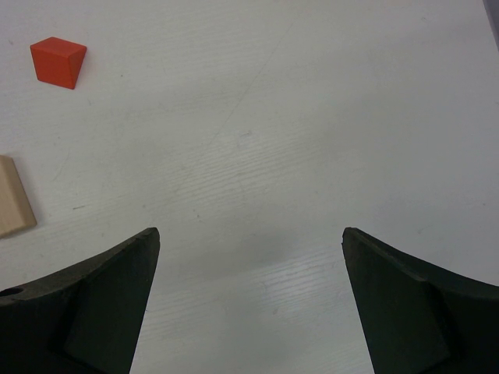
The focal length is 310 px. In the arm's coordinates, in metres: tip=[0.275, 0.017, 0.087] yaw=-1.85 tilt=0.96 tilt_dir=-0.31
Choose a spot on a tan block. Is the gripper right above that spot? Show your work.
Tan block: pixel (16, 213)
Spot straight below the gripper: (247, 224)
Error right in the image ≈ -0.172 m
Error up in the image ≈ 0.007 m
Image right, in the arm's axes = (cos(yaw), sin(yaw)) = (cos(-1.85), sin(-1.85)) = (-0.276, -0.961)
Image up, in the arm's axes = (-sin(yaw), cos(yaw)) = (0.961, -0.276)
Move = error right × image right + error up × image up = -0.172 × (-0.276, -0.961) + 0.007 × (0.961, -0.276) = (0.054, 0.163) m
New position = tip + move = (0.275, 0.017) + (0.054, 0.163) = (0.329, 0.180) m
Distance to move = √(0.054² + 0.163²) = 0.172 m
Lined up (within 0.02 m)? 0.172 ≥ 0.02, so no
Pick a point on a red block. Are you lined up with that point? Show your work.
Red block: pixel (58, 58)
Spot straight below the gripper: (247, 224)
Error right in the image ≈ -0.145 m
Error up in the image ≈ 0.125 m
Image right, in the arm's axes = (cos(yaw), sin(yaw)) = (cos(-1.85), sin(-1.85)) = (-0.276, -0.961)
Image up, in the arm's axes = (-sin(yaw), cos(yaw)) = (0.961, -0.276)
Move = error right × image right + error up × image up = -0.145 × (-0.276, -0.961) + 0.125 × (0.961, -0.276) = (0.160, 0.105) m
New position = tip + move = (0.275, 0.017) + (0.160, 0.105) = (0.435, 0.122) m
Distance to move = √(0.160² + 0.105²) = 0.191 m
Lined up (within 0.02 m)? 0.191 ≥ 0.02, so no
